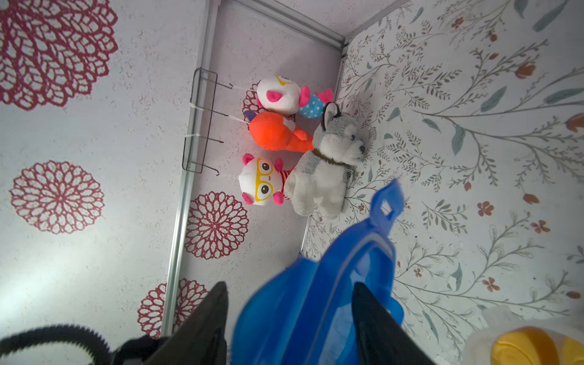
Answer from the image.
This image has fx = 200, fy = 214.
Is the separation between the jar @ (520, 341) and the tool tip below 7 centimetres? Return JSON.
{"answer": false}
